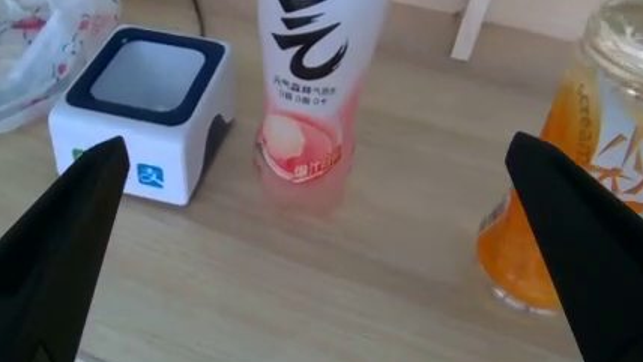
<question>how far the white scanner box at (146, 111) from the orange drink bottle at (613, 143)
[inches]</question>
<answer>My estimate is 10.0 inches.</answer>
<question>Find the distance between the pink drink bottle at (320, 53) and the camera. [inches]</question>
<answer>Maybe 9.4 inches.</answer>
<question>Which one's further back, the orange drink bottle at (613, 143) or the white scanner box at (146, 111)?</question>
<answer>The white scanner box, by depth.</answer>
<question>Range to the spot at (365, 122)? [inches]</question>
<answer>That's 16.7 inches.</answer>
